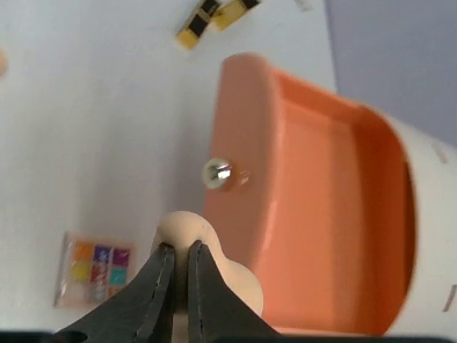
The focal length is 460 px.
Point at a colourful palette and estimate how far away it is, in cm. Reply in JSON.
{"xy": [95, 264], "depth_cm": 44.0}
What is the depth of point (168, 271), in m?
0.116
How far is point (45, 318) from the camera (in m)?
0.409
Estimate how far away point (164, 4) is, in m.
0.554
